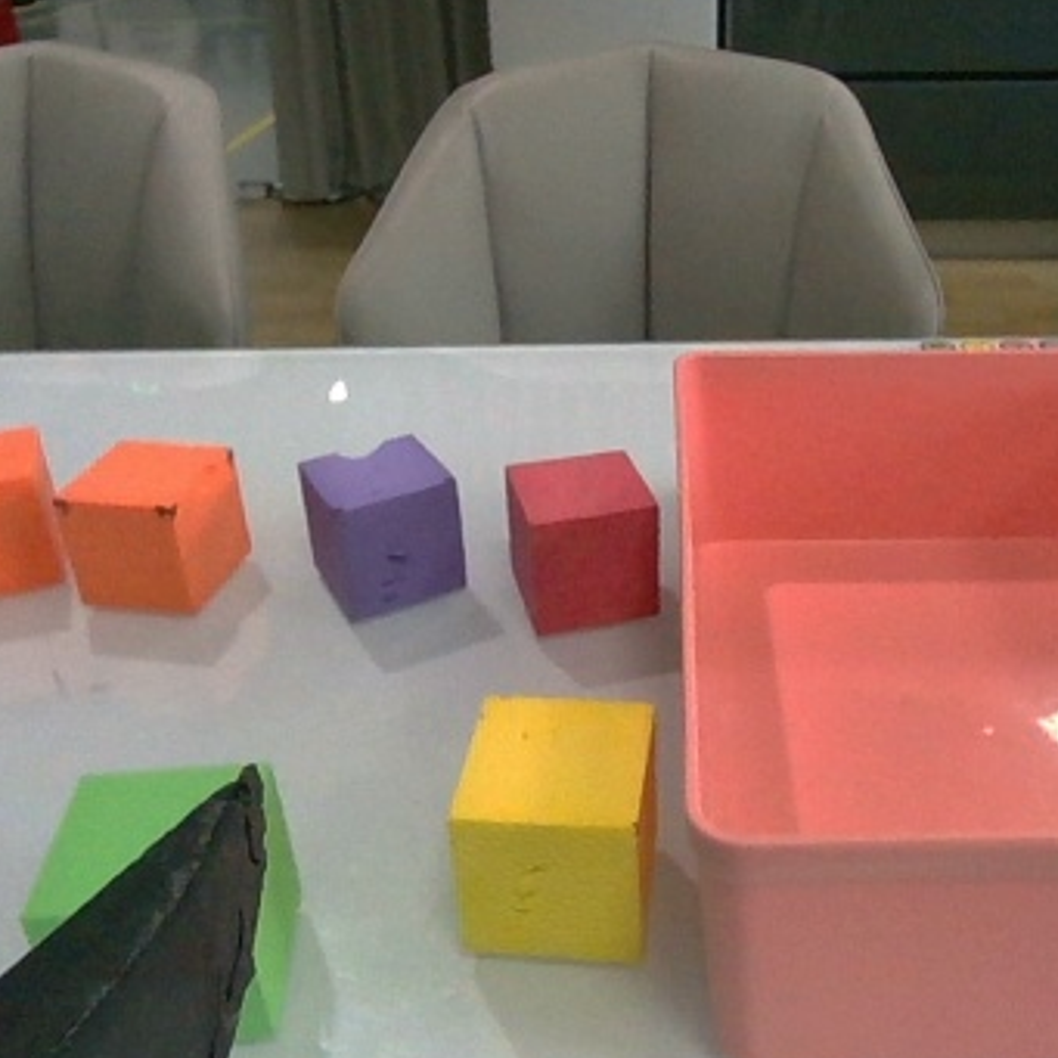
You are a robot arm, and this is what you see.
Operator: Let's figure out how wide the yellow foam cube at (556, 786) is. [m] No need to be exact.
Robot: 0.06
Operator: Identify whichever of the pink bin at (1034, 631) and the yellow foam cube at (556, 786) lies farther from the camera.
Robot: pink bin
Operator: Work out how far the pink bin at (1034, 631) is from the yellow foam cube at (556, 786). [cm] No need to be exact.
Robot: 27
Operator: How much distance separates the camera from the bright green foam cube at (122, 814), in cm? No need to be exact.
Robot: 38
